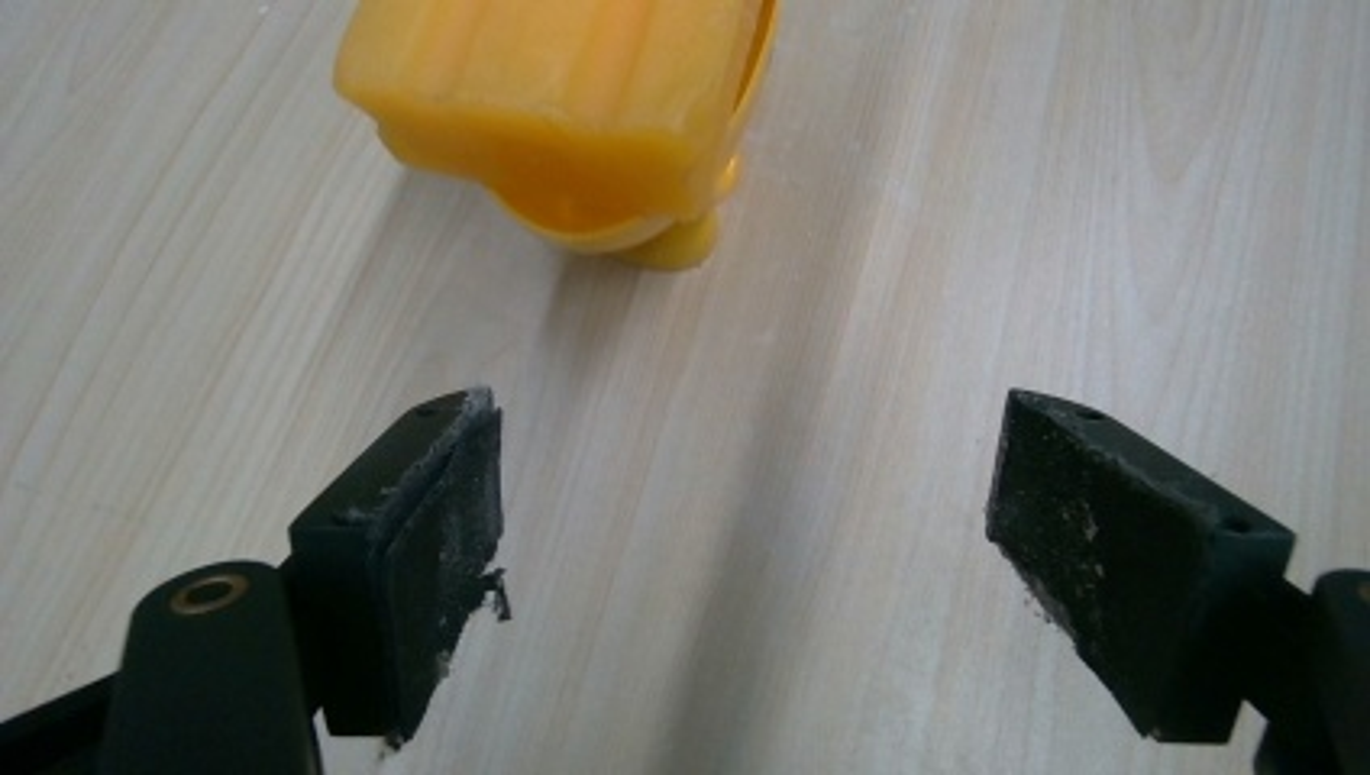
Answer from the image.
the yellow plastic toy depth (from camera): 12 cm
